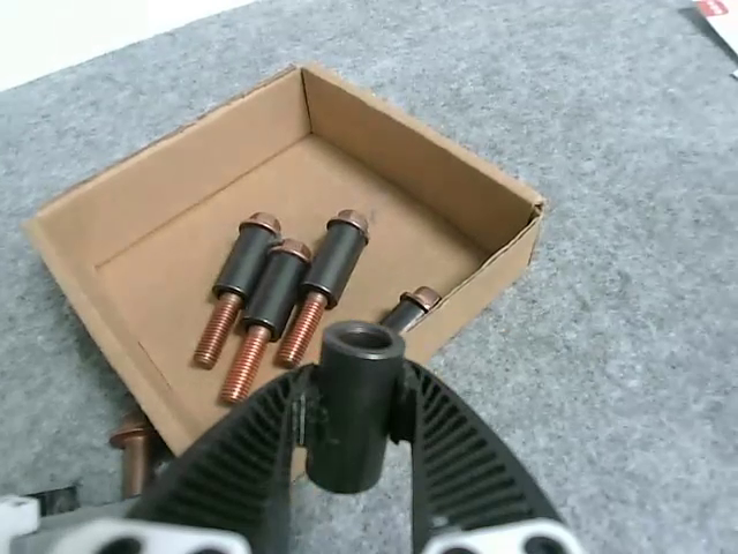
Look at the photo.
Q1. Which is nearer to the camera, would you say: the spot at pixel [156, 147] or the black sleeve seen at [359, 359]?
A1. Of the spot at pixel [156, 147] and the black sleeve seen at [359, 359], the lower depth value goes to the black sleeve seen at [359, 359].

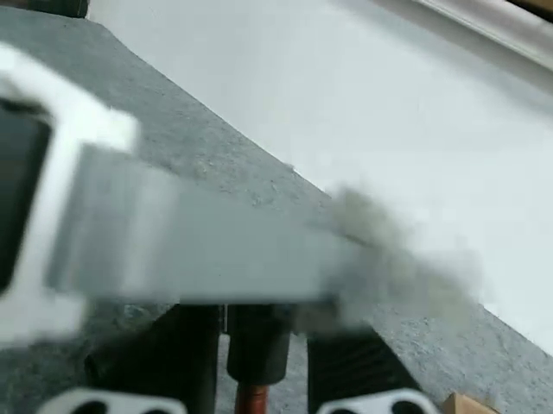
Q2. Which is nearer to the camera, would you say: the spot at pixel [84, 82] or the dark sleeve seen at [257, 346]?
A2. Of the spot at pixel [84, 82] and the dark sleeve seen at [257, 346], the lower depth value goes to the dark sleeve seen at [257, 346].

